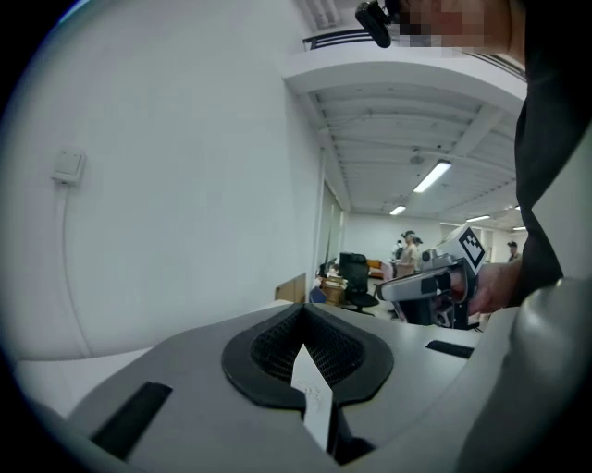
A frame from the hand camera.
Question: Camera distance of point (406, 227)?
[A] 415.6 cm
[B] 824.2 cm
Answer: [A] 415.6 cm

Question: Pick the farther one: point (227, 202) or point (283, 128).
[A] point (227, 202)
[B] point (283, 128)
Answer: [B] point (283, 128)

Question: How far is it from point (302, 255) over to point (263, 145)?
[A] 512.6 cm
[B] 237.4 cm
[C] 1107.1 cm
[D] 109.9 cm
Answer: [D] 109.9 cm

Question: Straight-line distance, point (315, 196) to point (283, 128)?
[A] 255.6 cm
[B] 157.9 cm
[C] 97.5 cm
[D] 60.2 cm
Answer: [C] 97.5 cm

